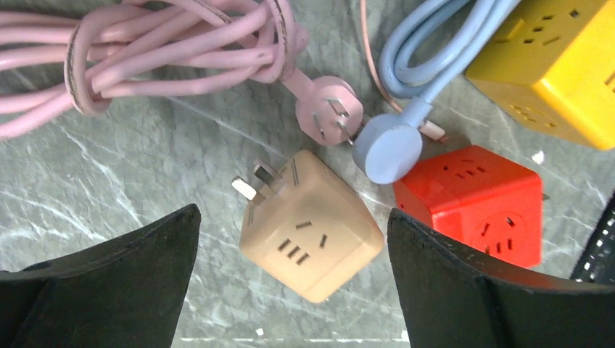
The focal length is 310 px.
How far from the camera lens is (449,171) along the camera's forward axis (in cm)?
17.9

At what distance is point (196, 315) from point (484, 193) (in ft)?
0.704

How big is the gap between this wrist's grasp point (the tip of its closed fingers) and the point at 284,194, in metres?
0.012

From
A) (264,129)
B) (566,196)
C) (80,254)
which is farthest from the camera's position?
(566,196)

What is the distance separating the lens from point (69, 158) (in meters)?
0.185

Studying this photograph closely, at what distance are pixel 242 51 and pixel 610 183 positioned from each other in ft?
0.913

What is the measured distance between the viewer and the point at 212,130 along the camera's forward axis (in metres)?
0.187

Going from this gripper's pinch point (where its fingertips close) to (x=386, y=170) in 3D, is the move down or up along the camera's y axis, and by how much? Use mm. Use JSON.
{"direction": "up", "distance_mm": 21}

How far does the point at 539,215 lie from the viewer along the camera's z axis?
0.529ft

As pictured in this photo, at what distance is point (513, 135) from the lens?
8.21 inches

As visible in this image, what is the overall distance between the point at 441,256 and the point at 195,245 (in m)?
0.103

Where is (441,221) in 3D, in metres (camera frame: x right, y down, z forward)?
(0.067, 0.023, 0.156)

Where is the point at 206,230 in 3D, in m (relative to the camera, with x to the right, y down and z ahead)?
(-0.068, 0.037, 0.211)

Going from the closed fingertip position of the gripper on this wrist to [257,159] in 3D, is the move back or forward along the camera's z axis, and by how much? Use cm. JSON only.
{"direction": "forward", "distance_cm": 4.7}

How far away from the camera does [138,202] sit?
0.199m

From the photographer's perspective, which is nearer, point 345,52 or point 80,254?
point 80,254

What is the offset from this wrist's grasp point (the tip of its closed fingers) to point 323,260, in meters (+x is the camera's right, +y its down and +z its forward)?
(0.014, 0.026, 0.011)

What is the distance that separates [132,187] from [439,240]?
0.588 ft

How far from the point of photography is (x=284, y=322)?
0.815ft

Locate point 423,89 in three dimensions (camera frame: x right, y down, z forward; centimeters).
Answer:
(6.1, -4.5, 16.2)

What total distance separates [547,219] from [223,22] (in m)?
0.262

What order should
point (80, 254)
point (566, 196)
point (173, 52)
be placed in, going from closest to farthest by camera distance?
point (80, 254)
point (173, 52)
point (566, 196)

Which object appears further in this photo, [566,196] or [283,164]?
[566,196]

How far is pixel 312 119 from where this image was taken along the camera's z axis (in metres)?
0.170

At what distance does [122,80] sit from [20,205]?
0.401 ft

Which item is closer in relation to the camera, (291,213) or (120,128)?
(291,213)

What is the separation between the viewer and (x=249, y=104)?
0.184 meters
